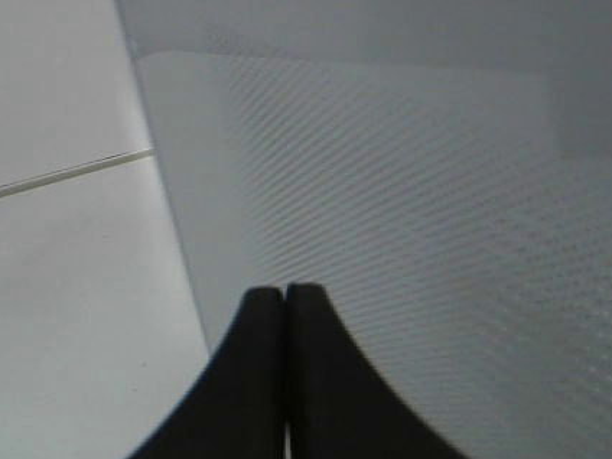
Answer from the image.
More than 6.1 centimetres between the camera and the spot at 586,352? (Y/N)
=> Y.
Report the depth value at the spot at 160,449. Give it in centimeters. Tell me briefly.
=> The estimated depth of the spot at 160,449 from the camera is 7.5 centimetres.
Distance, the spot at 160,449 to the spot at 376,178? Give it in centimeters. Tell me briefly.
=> The straight-line distance between the spot at 160,449 and the spot at 376,178 is 10.2 centimetres.
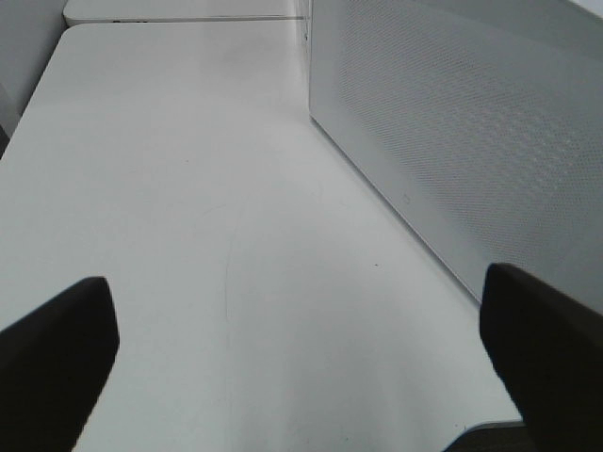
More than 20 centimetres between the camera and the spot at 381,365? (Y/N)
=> Y.
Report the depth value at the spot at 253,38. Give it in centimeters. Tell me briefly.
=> The estimated depth of the spot at 253,38 from the camera is 66.3 centimetres.
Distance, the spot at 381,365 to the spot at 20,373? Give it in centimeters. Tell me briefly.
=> The straight-line distance between the spot at 381,365 and the spot at 20,373 is 30.9 centimetres.
